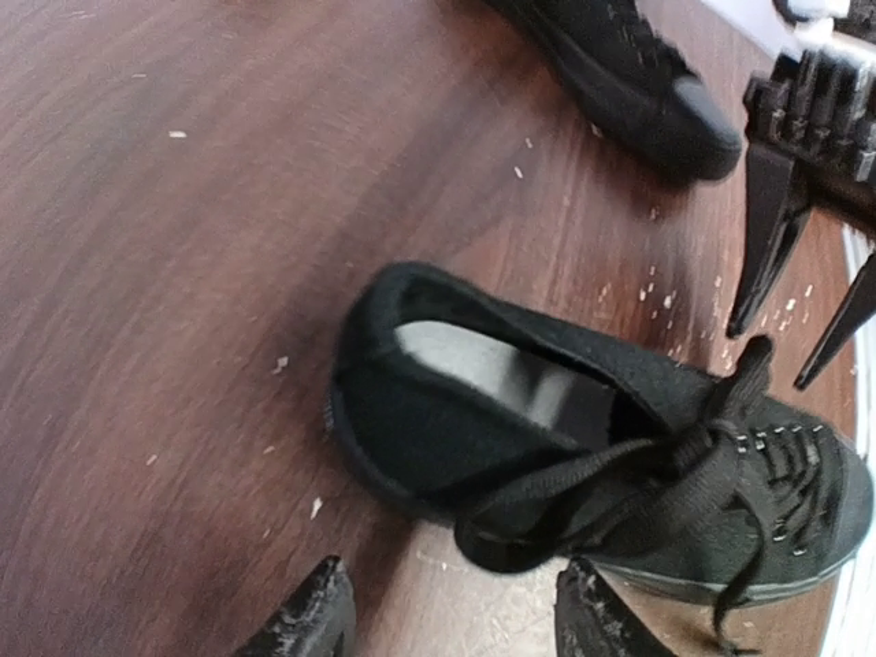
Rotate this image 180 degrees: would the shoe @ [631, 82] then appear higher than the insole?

no

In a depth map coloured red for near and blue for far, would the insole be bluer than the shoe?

no

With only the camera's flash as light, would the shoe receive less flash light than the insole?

yes

